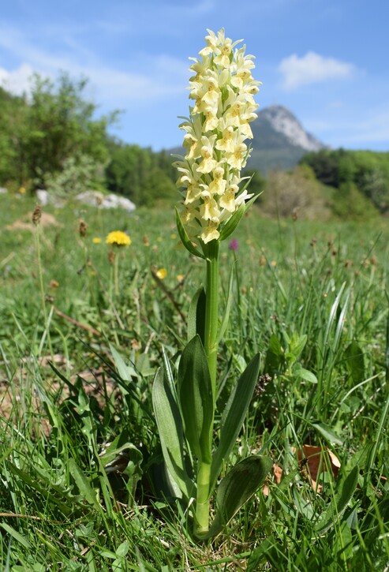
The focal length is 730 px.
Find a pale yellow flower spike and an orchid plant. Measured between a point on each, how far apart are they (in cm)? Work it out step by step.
Pale yellow flower spike: pixel (217, 136), depth ≈ 34.6 cm
Orchid plant: pixel (203, 238), depth ≈ 34.2 cm
Gap across the image ≈ 4.9 cm
Depth gap = 34.6 - 34.2 = 0.4 cm
Total distance = √(gap across the image² + depth gap²) = √(4.9² + 0.4²) = 4.9 cm
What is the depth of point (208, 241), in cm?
34.0
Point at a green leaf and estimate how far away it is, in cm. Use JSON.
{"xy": [235, 415], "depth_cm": 35.5}
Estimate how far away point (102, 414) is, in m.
0.43
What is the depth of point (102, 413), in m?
0.43
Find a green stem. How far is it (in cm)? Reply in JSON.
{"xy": [211, 366], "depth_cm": 35.7}
